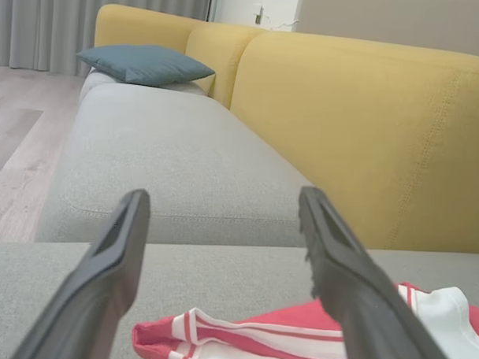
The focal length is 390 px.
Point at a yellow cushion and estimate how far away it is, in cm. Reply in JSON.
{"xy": [408, 125], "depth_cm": 68.8}
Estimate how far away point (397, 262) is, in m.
0.540
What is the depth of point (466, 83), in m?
0.646
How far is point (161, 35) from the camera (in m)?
2.728
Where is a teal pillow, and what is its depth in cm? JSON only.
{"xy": [149, 64], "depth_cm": 167.4}
